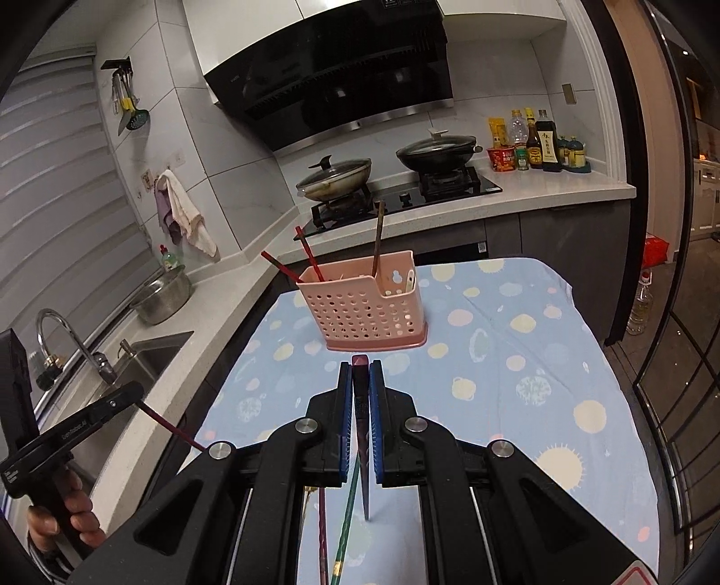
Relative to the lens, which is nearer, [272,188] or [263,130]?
[263,130]

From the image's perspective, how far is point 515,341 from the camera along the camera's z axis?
0.383 metres

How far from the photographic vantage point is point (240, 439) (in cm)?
38.1

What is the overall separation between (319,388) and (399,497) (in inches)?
8.97

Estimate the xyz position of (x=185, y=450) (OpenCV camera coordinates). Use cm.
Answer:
(-34.1, 28.7, 40.4)

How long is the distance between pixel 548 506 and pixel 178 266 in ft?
3.917

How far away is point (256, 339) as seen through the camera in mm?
619

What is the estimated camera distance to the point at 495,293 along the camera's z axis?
1.615ft

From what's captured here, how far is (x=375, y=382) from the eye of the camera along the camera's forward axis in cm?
10.2

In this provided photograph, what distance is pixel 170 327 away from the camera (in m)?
0.730

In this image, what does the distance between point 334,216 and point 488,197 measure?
22.94 inches

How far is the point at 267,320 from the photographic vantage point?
2.220ft

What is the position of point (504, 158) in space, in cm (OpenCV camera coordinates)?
(60.5, -61.0, 95.6)

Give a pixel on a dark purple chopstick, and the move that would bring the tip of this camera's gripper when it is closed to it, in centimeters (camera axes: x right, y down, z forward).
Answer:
[361,405], offset (-0.1, 0.8, -1.3)

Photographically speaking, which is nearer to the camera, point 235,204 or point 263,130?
point 235,204

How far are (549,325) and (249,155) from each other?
123.6 centimetres

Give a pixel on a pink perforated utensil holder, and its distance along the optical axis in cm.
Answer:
[360,306], 42.6 cm

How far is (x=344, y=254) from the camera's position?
2.899 ft

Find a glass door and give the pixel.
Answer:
(675,360)

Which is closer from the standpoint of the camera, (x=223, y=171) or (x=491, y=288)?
(x=491, y=288)
